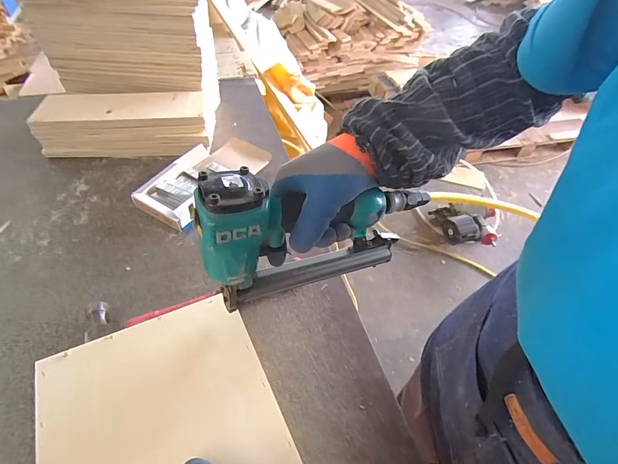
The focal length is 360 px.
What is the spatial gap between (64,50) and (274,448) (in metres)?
0.932

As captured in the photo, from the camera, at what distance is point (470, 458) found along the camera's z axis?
0.468 metres

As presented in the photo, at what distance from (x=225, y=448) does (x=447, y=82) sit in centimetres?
41.0

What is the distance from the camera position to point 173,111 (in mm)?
764

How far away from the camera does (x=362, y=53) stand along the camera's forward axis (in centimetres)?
237.5

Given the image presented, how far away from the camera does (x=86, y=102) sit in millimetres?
785

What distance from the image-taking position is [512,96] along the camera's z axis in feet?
1.189

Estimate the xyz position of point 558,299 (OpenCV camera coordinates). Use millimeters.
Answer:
(183, 50, 263)

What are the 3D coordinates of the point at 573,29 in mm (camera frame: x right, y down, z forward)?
(214, -164, 291)

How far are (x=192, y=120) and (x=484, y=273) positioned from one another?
1409 mm

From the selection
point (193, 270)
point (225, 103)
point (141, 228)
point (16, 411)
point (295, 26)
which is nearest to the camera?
point (16, 411)

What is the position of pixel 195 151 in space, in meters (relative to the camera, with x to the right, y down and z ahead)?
(-0.248, -0.175, 0.782)

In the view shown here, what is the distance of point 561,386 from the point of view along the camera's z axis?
25.7cm

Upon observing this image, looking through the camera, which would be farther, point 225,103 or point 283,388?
point 225,103

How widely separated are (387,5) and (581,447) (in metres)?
2.839

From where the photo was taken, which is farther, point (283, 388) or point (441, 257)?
point (441, 257)

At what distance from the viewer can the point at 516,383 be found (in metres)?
0.340

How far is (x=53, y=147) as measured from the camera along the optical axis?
773 millimetres

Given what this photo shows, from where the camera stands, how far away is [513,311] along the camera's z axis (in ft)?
1.266

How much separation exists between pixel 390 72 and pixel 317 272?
7.683ft

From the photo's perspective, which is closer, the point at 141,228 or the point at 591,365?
the point at 591,365

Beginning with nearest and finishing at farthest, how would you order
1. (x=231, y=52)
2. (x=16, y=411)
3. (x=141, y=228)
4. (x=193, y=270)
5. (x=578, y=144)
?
(x=578, y=144) < (x=16, y=411) < (x=193, y=270) < (x=141, y=228) < (x=231, y=52)

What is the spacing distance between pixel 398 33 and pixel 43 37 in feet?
7.191
